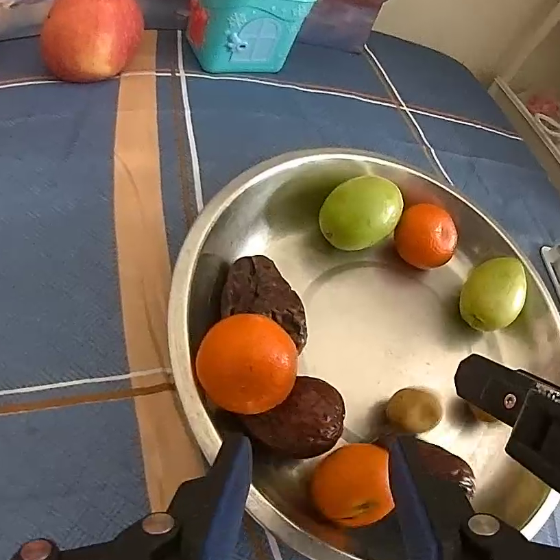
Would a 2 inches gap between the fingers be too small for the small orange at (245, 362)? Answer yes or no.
No
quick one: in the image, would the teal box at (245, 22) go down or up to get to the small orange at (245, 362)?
Down
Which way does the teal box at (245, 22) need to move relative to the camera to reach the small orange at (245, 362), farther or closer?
Closer
